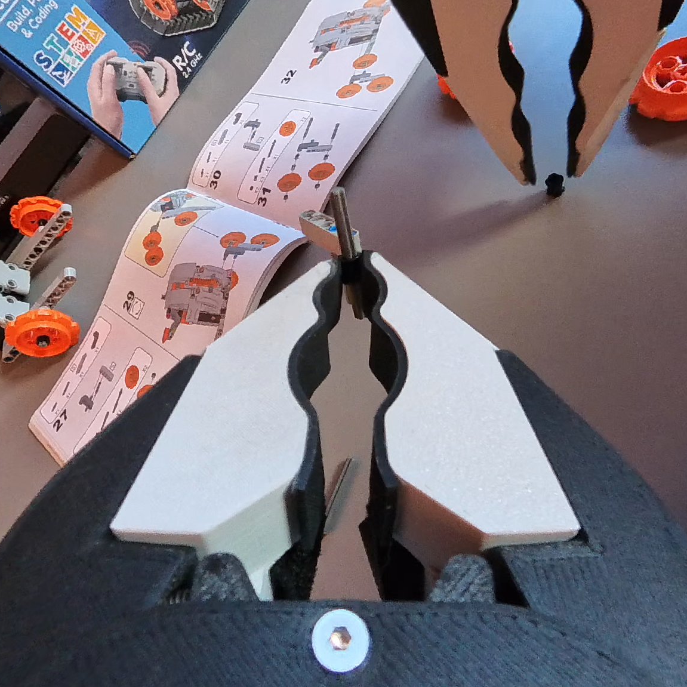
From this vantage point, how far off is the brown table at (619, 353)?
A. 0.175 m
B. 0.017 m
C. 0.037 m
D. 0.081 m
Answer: A. 0.175 m
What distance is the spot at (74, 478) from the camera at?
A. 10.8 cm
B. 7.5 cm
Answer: B. 7.5 cm
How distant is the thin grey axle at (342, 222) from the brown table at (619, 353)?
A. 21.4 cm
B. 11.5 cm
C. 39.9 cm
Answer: B. 11.5 cm
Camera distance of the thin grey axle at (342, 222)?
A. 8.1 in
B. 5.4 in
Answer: B. 5.4 in
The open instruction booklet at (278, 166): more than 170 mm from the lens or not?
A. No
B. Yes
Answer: B. Yes
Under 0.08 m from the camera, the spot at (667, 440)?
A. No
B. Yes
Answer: A. No
